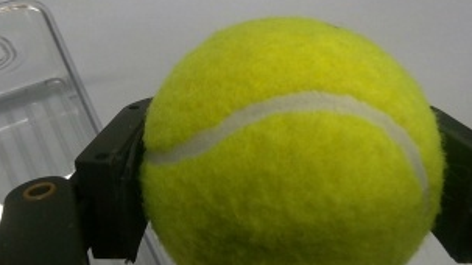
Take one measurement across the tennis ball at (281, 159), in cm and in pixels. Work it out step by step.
Actual span: about 6.2 cm
Endpoints: (145, 159), (443, 159)
Span in pixels = 443 - 145 = 298 px
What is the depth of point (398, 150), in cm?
6.1
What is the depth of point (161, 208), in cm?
6.9
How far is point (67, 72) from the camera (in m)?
0.22
